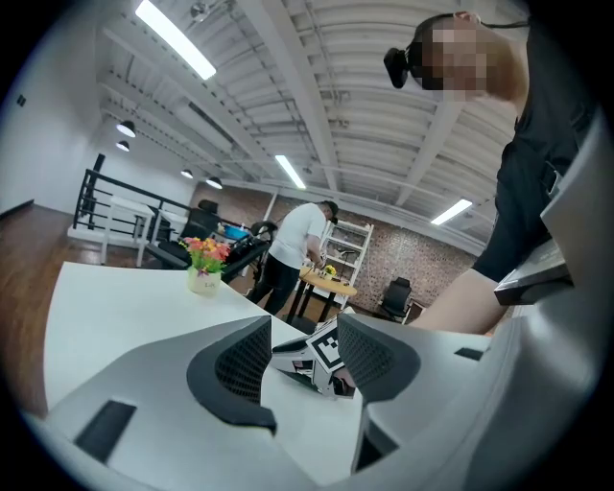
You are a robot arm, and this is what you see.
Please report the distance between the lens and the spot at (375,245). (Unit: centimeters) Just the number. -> 362.8
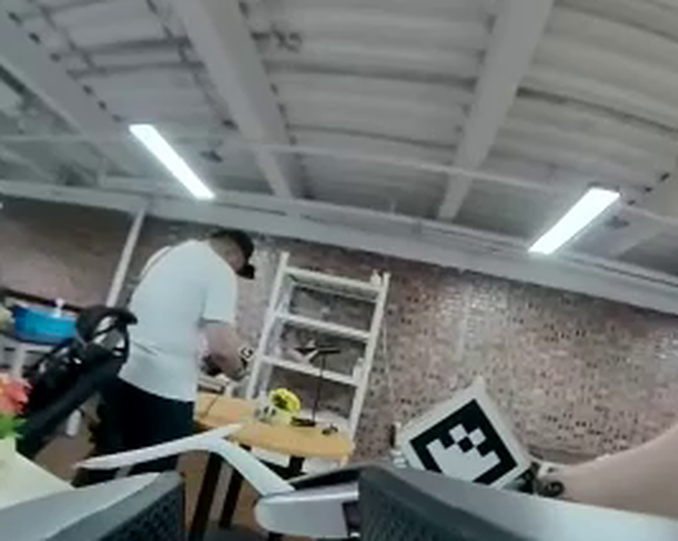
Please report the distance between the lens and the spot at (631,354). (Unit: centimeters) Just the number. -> 393.8
